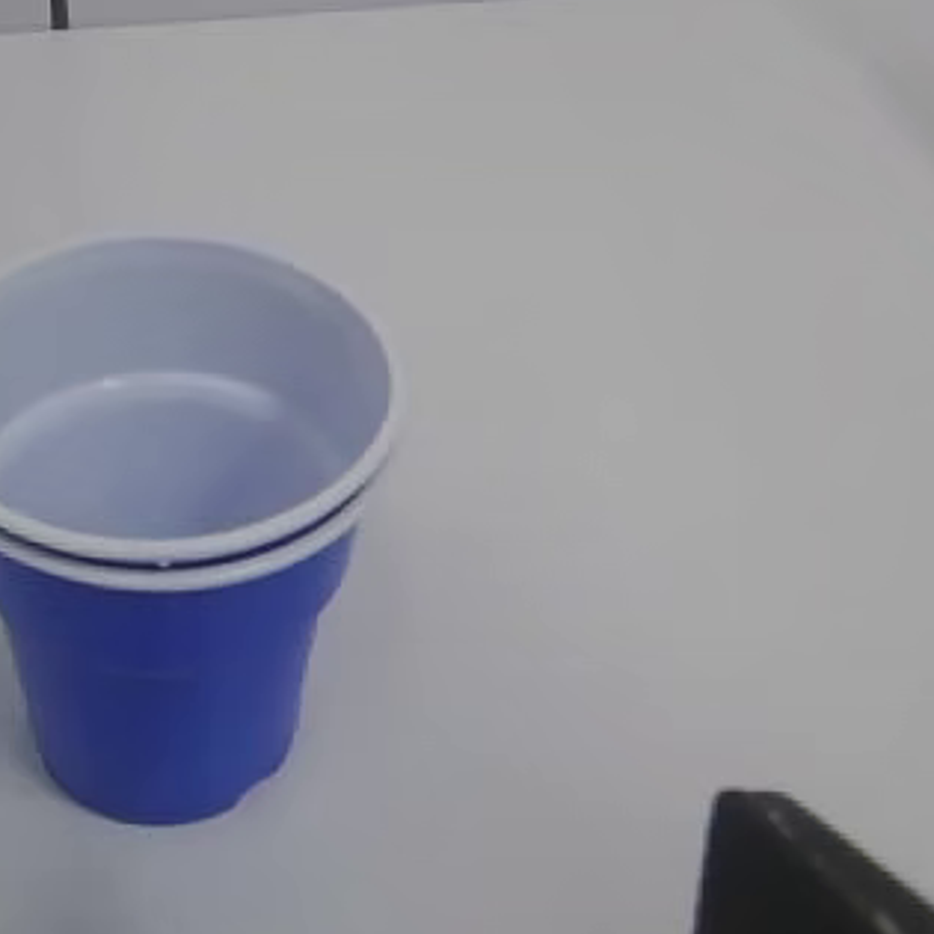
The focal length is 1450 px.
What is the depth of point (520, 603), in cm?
30.3
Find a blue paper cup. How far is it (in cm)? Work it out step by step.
Pixel: (158, 416)
Opposite edges: (87, 243), (292, 739)
Span in the image = √((292 − 87)² + (739 − 243)²) = 537 px
Actual span ≈ 9.4 cm
Depth = focal length × actual span / span in the image = 1450 × 9.4 / 537 = 25.4 cm
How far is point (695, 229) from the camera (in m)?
0.399
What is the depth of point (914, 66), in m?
0.466
